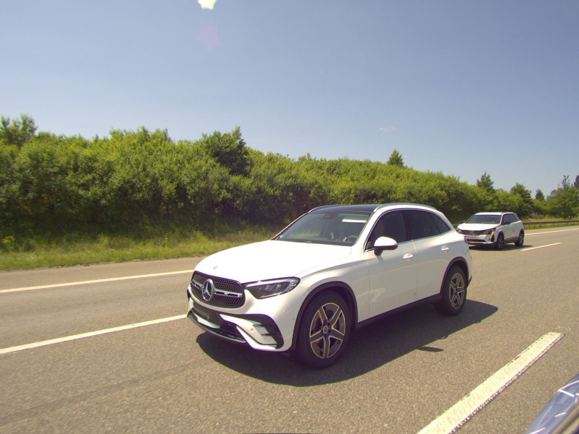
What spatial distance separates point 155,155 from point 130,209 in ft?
21.6

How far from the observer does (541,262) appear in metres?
11.3

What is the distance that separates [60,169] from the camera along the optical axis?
1761 centimetres

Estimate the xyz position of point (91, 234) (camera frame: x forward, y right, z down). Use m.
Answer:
(17.01, -9.50, 0.83)

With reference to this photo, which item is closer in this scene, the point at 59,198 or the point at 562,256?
the point at 562,256

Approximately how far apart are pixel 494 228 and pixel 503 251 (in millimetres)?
1875

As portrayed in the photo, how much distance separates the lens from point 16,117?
1983cm

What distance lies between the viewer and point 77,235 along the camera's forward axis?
1656 centimetres

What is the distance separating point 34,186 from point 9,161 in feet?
5.16

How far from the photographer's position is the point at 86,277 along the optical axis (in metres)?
8.34

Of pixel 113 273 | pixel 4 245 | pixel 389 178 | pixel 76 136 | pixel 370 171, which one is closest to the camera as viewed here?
pixel 113 273

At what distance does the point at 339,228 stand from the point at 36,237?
15.3 meters

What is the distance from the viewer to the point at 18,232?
15.6 m

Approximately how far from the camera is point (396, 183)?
127 feet

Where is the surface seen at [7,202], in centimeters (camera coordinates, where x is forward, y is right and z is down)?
(1560, -1246, -62)

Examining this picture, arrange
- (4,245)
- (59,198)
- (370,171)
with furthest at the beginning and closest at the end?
(370,171) > (59,198) > (4,245)

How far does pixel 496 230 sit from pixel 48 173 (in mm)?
20768

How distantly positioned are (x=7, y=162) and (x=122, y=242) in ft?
21.2

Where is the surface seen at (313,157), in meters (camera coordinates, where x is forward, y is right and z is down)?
(43.31, 2.83, -6.86)

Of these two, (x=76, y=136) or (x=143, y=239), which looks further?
(x=76, y=136)

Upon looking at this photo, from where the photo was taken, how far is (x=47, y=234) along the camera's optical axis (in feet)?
52.9

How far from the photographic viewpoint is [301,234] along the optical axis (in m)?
5.43

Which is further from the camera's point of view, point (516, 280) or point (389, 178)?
point (389, 178)
